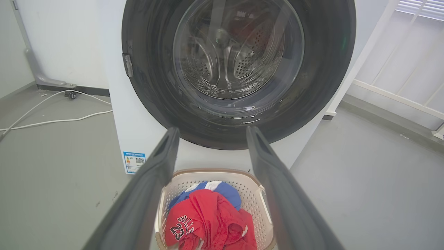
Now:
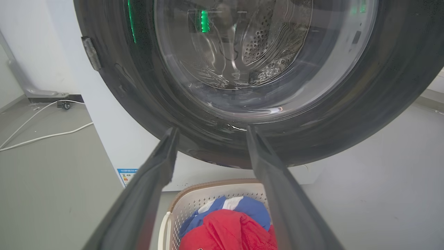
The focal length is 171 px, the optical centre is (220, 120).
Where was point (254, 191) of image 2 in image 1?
[231, 179]
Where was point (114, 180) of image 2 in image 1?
[115, 164]
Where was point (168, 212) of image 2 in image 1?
[163, 187]
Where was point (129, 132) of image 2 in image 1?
[139, 123]
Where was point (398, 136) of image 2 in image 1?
[362, 153]
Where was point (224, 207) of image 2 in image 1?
[206, 187]
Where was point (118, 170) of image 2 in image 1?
[124, 153]
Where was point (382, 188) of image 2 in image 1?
[339, 192]
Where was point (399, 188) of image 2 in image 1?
[354, 194]
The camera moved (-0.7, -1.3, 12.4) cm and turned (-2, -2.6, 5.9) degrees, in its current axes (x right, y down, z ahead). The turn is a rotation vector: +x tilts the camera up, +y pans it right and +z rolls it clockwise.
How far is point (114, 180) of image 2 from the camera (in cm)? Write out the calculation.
Same point in image 1: (115, 164)
Lens distortion: small
Corrected for the turn = (115, 164) rotated by (2, 2.6, -5.9) degrees = (131, 166)
Disparity in x = 131 − 114 = 17 px
Pixels from centre = 131 − 220 = -89 px
Depth = (focal length × move right − pixels from centre × move ahead) ÷ disparity = (171 × (-0.7) − (-89) × 12.4) ÷ 17 = (-119.7 − (-1103.6)) ÷ 17 = 983.9 ÷ 17 = 57.9 cm
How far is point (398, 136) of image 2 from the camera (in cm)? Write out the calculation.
Same point in image 1: (362, 153)
Lens distortion: too large to triangulate
Depth ≈ 87.2 cm
